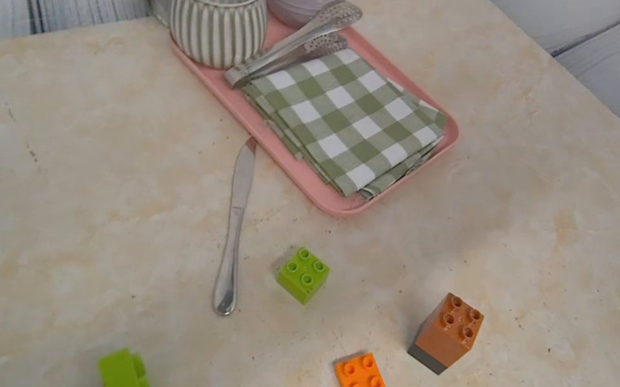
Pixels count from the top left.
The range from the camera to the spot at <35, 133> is 40.6 centimeters.
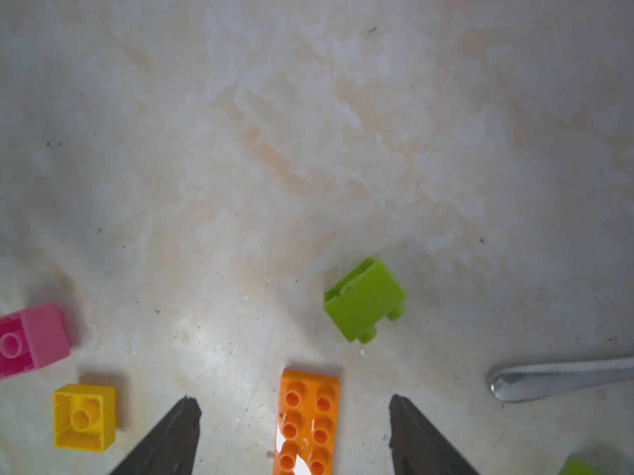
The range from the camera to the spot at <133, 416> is 15.0 centimeters.
